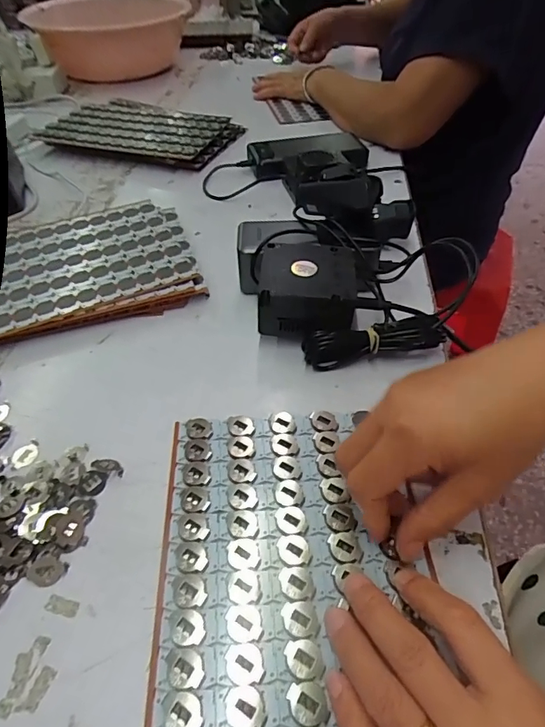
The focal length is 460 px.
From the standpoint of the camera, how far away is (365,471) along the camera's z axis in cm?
24.1

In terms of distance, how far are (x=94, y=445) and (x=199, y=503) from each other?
9.3 centimetres

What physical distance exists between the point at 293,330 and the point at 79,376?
0.18m

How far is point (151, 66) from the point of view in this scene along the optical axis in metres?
0.93

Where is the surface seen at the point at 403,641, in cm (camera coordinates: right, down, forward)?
(5.9, 12.6, 20.6)

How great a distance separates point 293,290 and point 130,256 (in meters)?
0.20

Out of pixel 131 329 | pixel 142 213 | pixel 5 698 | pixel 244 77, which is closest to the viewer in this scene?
pixel 5 698

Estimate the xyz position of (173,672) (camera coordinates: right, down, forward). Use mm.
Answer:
(-49, 154, 227)

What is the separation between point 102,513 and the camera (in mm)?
290

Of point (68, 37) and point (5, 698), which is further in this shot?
point (68, 37)

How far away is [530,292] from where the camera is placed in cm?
161.8

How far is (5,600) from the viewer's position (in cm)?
25.6

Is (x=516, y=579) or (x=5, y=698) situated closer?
(x=5, y=698)

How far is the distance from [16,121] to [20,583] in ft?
2.38

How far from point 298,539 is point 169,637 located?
8.6 centimetres

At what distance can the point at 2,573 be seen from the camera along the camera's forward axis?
0.863 ft

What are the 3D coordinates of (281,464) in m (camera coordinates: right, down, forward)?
(0.006, 0.068, 0.306)

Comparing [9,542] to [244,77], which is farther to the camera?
[244,77]

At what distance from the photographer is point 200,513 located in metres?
0.28

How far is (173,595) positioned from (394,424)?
15.4 cm

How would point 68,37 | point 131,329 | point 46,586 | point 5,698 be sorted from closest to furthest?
point 5,698 → point 46,586 → point 131,329 → point 68,37

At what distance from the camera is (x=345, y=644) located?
8.77 inches

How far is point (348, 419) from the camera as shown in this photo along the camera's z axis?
33.4 centimetres
